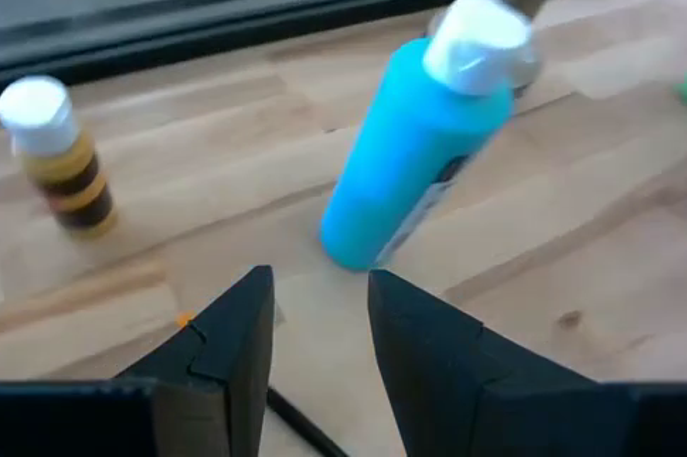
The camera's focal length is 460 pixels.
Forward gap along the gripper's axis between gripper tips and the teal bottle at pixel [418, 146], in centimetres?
about 7.3 centimetres
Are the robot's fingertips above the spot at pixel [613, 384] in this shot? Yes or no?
yes
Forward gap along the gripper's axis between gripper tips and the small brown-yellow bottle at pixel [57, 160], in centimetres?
about 9.9 centimetres
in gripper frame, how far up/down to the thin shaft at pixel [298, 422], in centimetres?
12.4 centimetres down
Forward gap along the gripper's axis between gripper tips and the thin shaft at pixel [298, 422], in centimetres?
about 8.2 centimetres
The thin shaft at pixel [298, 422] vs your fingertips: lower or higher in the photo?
lower
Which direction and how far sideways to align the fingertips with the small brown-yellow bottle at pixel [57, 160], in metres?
0.109 metres to the left
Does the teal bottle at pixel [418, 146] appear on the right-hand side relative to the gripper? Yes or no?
yes
